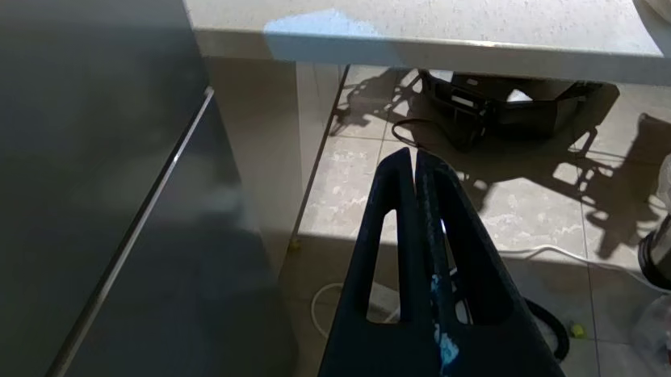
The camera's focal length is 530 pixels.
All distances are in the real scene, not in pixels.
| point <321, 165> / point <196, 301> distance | 98.5 centimetres. |
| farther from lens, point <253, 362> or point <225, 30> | Point <253, 362>. |
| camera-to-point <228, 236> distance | 69.5 centimetres. |
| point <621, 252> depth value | 126.7 centimetres. |
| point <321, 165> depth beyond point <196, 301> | 95.7 centimetres. |
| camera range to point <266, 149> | 105.7 centimetres. |
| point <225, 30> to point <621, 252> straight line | 112.6 centimetres. |
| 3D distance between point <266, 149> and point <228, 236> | 38.9 centimetres. |
